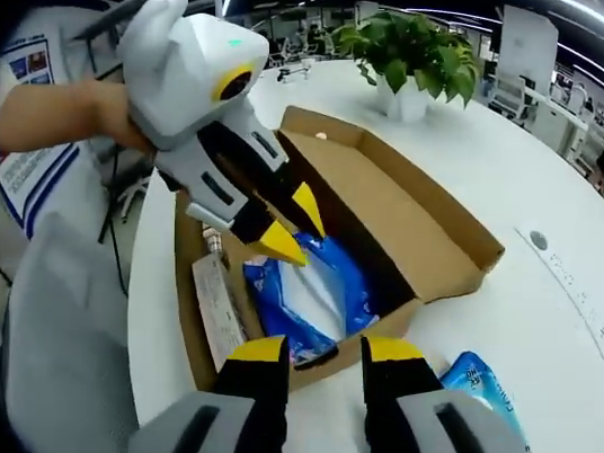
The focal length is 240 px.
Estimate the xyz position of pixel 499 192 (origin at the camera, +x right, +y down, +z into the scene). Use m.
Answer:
(0.356, -0.067, 0.318)

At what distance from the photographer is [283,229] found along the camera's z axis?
0.165 m

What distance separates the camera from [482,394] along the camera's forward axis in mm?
110

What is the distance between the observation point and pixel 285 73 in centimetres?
101.1

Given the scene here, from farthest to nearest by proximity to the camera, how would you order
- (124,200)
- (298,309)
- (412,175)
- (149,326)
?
(124,200) > (412,175) > (149,326) > (298,309)

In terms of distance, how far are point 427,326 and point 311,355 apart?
0.126 m

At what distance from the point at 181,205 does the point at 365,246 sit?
8.11 inches

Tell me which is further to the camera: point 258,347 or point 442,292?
point 442,292

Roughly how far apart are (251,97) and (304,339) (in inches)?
35.05

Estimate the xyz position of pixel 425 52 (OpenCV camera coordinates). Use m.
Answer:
(0.252, -0.381, 0.356)

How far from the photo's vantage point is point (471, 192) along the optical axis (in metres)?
0.324

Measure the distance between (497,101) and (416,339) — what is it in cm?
335.5

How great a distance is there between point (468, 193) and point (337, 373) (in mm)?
340

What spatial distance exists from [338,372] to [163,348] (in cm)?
19.3

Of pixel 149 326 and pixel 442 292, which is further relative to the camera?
pixel 149 326

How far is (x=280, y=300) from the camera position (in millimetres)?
178

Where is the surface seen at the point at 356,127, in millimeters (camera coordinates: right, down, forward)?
(90, -170, 374)

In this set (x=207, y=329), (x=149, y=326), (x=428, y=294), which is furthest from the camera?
(x=149, y=326)

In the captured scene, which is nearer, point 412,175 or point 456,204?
point 456,204

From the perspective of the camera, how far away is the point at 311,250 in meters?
0.203

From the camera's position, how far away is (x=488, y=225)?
271 millimetres

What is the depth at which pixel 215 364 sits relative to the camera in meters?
0.141

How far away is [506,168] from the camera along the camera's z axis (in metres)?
0.366
